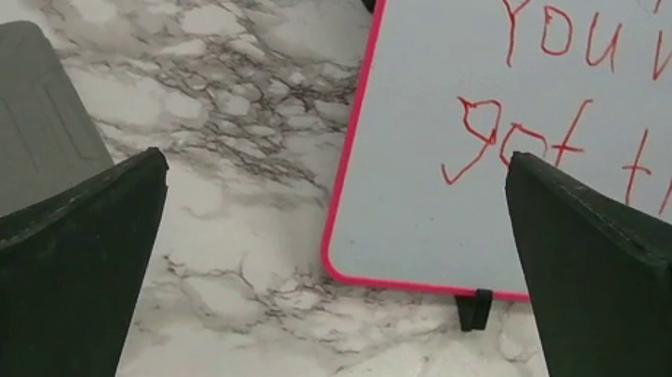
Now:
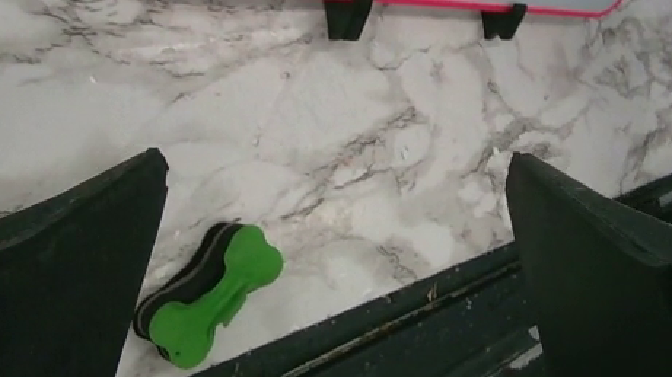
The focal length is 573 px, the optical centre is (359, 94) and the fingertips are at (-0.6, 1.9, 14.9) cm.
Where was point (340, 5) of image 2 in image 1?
[467, 300]
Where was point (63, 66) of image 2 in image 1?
[261, 337]
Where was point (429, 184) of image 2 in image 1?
out of view
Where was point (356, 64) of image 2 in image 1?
[487, 355]
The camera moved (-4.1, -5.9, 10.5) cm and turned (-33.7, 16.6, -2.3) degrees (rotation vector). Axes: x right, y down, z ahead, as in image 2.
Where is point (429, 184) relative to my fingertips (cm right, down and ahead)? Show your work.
Match in image 1: out of view, so can't triangulate
Depth by eye: about 40.7 cm
Right of the camera = (x - centre x) * depth / focal length = (429 - 359) * 40.7 / 573 = 5.0 cm
Down from the camera = (y - centre y) * depth / focal length = (184 - 94) * 40.7 / 573 = 6.4 cm
From the fingertips = (right, down, depth) - fingertips = (5.0, 6.4, 40.7) - (-0.6, 1.9, 14.9) = (5.6, 4.5, 25.8) cm
If I closed now, would that point be between the fingertips? no
